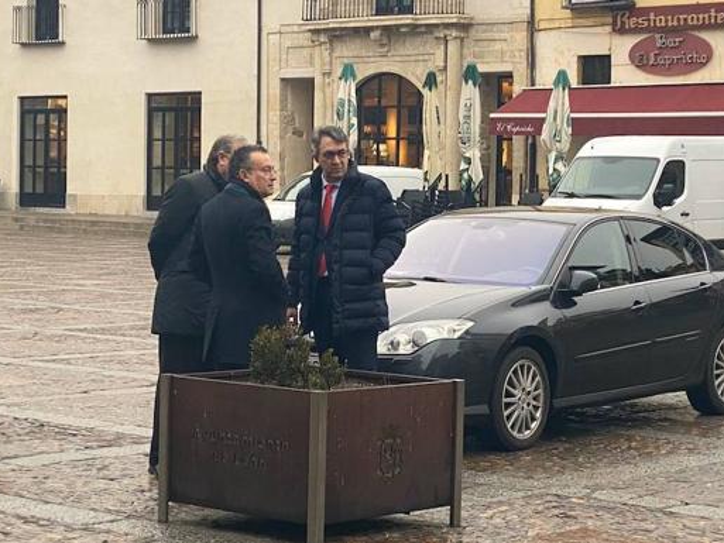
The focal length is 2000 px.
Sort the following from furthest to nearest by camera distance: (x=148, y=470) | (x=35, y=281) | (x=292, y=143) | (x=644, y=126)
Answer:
(x=292, y=143) > (x=644, y=126) > (x=35, y=281) > (x=148, y=470)

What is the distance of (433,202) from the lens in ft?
121

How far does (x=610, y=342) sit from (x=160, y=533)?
4.40 m

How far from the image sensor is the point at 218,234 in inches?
399

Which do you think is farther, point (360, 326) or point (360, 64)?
point (360, 64)

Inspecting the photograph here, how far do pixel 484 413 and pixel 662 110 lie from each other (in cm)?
2782

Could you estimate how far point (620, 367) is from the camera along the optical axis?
41.2 ft

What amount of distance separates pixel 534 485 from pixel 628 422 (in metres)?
2.82

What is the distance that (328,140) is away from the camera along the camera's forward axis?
1080 cm

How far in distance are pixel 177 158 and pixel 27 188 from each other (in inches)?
208

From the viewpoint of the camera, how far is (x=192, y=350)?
10.8 m

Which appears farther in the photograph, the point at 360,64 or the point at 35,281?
the point at 360,64

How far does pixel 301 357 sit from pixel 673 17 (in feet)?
105

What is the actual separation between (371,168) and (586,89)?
6.14 metres

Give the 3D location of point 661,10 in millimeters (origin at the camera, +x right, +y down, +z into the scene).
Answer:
(5964, -5204, 39850)

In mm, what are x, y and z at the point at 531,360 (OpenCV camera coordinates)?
(1007, 529, 11884)

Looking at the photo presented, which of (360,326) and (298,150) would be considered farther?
(298,150)

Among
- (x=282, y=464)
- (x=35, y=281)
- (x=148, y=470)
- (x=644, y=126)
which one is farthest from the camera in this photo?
(x=644, y=126)

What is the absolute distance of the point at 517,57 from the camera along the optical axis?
141 feet

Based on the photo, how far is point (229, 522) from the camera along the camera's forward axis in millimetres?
9210

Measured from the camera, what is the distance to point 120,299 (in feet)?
78.0

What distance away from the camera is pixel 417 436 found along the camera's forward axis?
890 cm

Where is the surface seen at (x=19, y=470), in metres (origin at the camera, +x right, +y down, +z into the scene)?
(-1.82, 1.05, 10.58)
